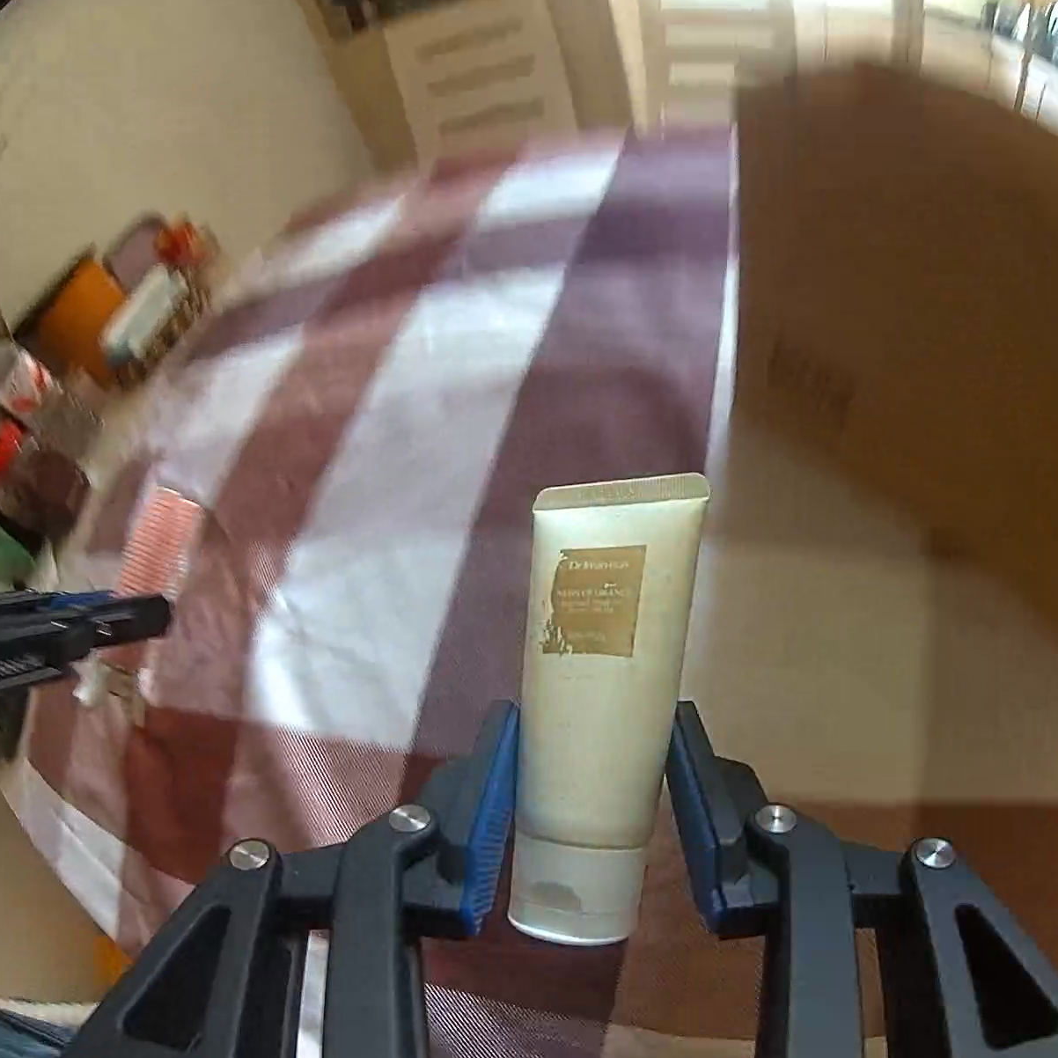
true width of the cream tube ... 3.1 centimeters
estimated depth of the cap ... 9.5 centimeters
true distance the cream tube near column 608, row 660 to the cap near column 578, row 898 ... 5.0 centimeters
